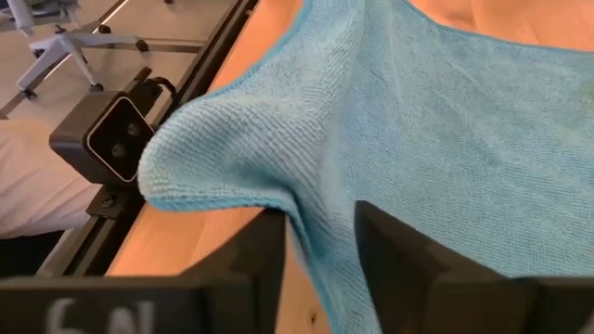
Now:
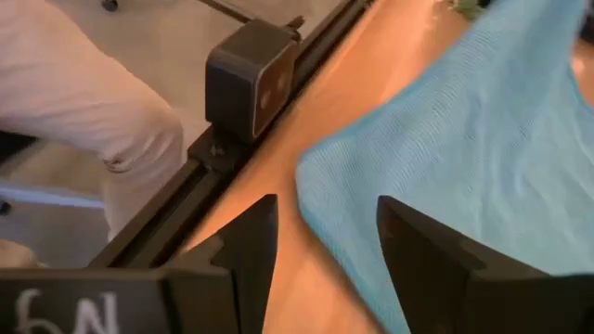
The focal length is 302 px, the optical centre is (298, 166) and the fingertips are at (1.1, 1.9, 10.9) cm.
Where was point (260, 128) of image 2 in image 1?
[132, 174]
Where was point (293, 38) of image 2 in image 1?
[122, 94]
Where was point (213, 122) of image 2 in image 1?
[103, 183]
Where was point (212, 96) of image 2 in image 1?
[81, 167]
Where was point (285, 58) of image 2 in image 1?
[124, 112]
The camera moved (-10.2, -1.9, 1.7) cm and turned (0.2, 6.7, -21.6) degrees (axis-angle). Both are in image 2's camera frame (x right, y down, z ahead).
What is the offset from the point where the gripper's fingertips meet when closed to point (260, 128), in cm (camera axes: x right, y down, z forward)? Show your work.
Same point in image 1: (132, 174)
Lens distortion: small
Corrected for the turn = (132, 174) rotated by (-0.2, -6.7, 21.6) degrees = (93, 102)
Disparity in x = 93 - 260 = -167 px
Pixels from centre = 93 - 298 = -205 px
Depth = (focal length * move right - pixels from centre * move ahead) / disparity = (302 * (-10.2) - (-205) * 1.7) / (-167) = (-3080.4 - (-348.5)) / (-167) = -2731.9 / (-167) = 16.4 cm
Right of the camera = (x - centre x) * depth / focal length = (260 - 298) * 16.4 / 302 = -2.1 cm
Down from the camera = (y - centre y) * depth / focal length = (128 - 166) * 16.4 / 302 = -2.1 cm
Offset = (right, down, depth) - fingertips = (-2.1, -2.1, 16.4) - (1.1, 1.9, 10.9) = (-3.2, -4.0, 5.5) cm
Would the fingertips close on that exact spot? no
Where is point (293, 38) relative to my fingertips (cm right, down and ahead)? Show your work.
Same point in image 1: (122, 94)
Lens distortion: small
Corrected for the turn = (122, 94) rotated by (-0.2, -6.7, 21.6) degrees = (115, 19)
Disparity in x = 115 - 293 = -178 px
Pixels from centre = 115 - 298 = -183 px
Depth = (focal length * move right - pixels from centre * move ahead) / disparity = (302 * (-10.2) - (-183) * 1.7) / (-178) = (-3080.4 - (-311.1)) / (-178) = -2769.3 / (-178) = 15.6 cm
Right of the camera = (x - centre x) * depth / focal length = (293 - 298) * 15.6 / 302 = -0.3 cm
Down from the camera = (y - centre y) * depth / focal length = (38 - 166) * 15.6 / 302 = -6.6 cm
Offset = (right, down, depth) - fingertips = (-0.3, -6.6, 15.6) - (1.1, 1.9, 10.9) = (-1.4, -8.5, 4.7) cm
Would the fingertips close on that exact spot? no
